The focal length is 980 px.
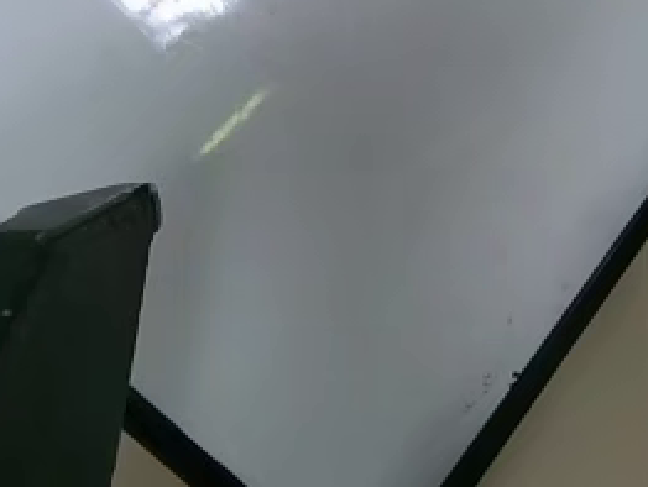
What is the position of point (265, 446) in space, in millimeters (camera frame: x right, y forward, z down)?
(-8, 140, 28)

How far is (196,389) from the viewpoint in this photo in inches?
5.45

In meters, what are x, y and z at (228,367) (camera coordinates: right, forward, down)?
(-0.013, 0.140, 0.017)

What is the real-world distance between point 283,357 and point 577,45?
0.072 meters

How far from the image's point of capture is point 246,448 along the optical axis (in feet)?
0.457

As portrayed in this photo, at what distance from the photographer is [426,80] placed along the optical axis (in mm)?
153

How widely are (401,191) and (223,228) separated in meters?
0.028

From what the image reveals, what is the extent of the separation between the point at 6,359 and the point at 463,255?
92mm

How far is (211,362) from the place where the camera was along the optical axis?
0.457ft

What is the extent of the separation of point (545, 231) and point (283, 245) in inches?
1.66

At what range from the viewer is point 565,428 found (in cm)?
15.0

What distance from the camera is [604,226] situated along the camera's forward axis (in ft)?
0.512

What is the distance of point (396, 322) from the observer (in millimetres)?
146

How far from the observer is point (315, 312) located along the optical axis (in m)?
0.144

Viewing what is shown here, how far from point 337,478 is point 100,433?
59 mm

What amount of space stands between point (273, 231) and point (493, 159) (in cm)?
3.7

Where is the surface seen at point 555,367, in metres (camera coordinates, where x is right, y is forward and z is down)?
(0.035, 0.150, 0.019)

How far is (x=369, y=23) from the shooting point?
0.151 meters
